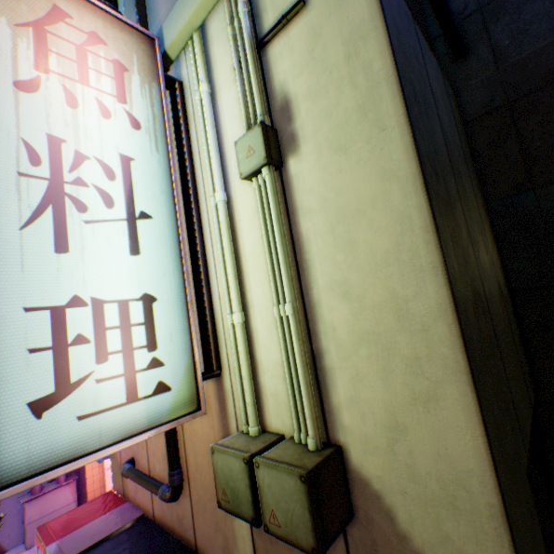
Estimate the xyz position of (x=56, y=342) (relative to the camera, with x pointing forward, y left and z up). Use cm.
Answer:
(175, 131, -39)

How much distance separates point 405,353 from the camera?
1615mm

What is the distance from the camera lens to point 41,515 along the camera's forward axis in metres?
6.84

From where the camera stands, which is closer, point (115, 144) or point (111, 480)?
point (115, 144)

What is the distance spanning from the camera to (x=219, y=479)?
83.7 inches

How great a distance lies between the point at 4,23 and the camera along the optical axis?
6.13 feet

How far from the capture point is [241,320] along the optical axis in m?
2.36

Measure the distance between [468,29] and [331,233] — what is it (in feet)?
12.0

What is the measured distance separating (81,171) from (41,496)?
8.64m

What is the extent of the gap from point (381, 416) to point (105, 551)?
11.3ft

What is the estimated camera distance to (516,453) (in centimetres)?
182

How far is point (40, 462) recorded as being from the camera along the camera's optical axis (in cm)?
160

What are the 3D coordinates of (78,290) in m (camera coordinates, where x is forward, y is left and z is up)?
(1.89, 1.27, -0.09)

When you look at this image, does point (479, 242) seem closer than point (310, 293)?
No

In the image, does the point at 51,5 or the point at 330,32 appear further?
the point at 51,5

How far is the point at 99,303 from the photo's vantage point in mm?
1961

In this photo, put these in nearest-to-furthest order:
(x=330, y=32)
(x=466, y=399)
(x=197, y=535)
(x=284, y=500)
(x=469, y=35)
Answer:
(x=466, y=399) < (x=284, y=500) < (x=330, y=32) < (x=197, y=535) < (x=469, y=35)

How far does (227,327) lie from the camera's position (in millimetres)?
2611

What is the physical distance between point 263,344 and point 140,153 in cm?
184

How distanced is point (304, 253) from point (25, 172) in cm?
182

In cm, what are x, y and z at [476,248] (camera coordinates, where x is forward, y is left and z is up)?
(237, -156, 23)

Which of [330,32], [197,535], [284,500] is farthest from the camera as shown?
[197,535]

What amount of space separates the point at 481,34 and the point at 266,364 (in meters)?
4.40
